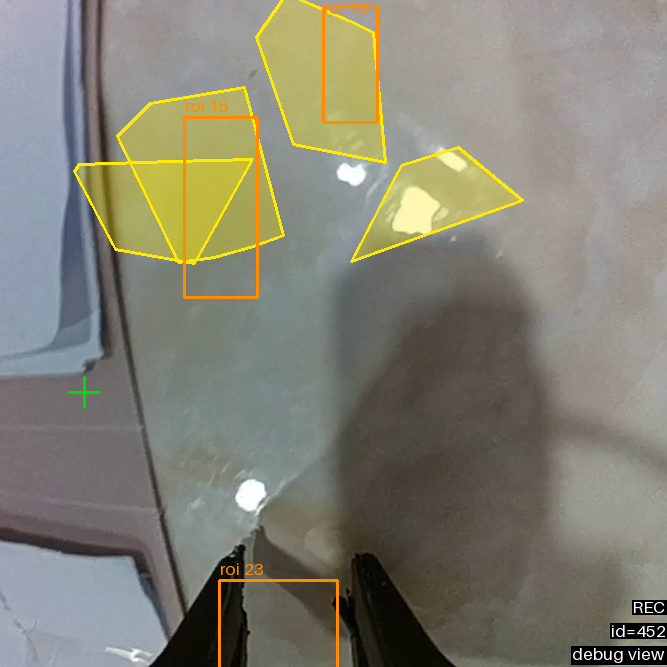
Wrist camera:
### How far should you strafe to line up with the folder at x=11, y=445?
left by 8.2 cm

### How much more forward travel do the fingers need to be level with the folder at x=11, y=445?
3.1 cm

